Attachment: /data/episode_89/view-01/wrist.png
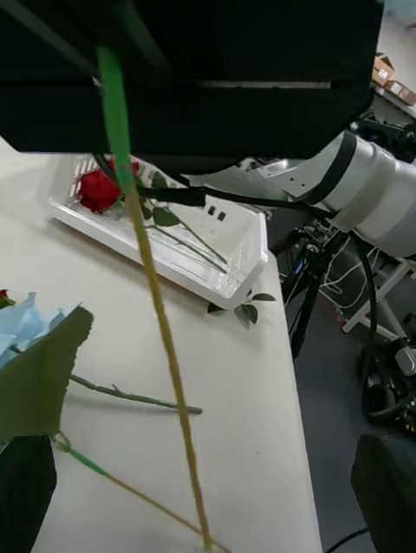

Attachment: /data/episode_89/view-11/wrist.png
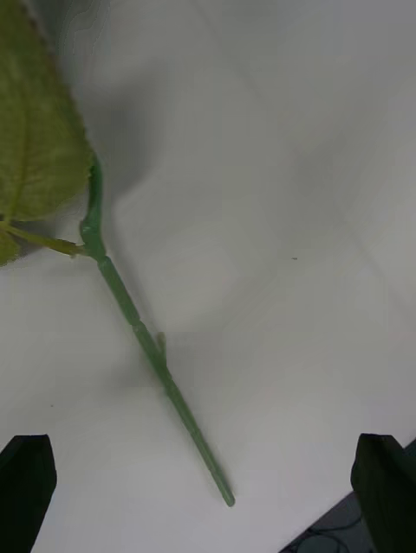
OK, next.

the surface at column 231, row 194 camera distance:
13 cm.
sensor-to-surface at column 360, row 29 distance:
12 cm.
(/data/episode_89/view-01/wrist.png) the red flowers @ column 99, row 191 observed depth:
59 cm.
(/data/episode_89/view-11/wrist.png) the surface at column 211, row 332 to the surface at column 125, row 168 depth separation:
3 cm.
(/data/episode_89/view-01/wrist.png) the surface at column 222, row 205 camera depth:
74 cm.
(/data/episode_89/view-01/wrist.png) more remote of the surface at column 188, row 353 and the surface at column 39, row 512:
The surface at column 188, row 353.
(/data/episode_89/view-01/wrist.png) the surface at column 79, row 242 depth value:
54 cm.
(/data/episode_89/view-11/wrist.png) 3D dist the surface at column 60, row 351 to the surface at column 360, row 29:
17 cm.
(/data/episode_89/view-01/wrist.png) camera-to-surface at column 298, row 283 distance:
111 cm.
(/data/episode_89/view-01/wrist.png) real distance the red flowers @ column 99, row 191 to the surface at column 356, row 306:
297 cm.
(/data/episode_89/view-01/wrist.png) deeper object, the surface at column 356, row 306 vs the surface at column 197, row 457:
The surface at column 356, row 306.
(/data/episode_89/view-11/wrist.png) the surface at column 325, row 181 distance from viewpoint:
14 cm.
